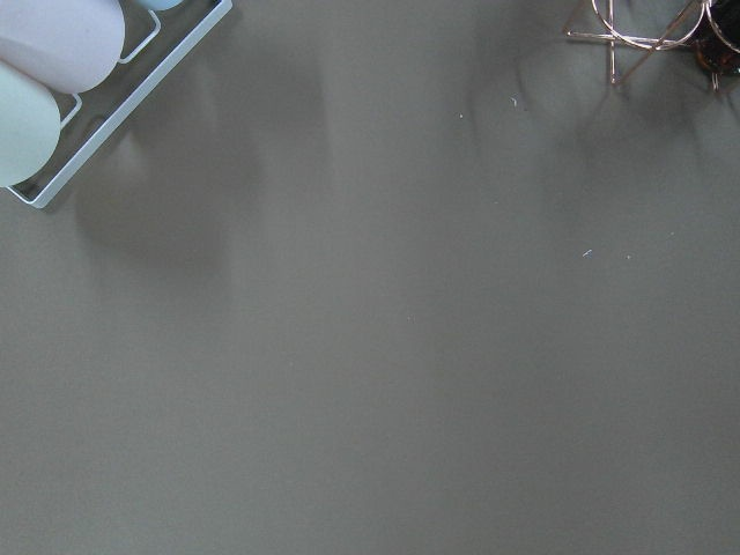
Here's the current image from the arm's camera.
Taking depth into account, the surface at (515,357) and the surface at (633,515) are 144 mm apart.
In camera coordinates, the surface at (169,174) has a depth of 419 mm.
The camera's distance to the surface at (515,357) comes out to 412 mm.
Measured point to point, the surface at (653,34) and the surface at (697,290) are 220 mm apart.
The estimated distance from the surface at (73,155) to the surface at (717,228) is 514 mm.
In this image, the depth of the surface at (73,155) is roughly 416 mm.
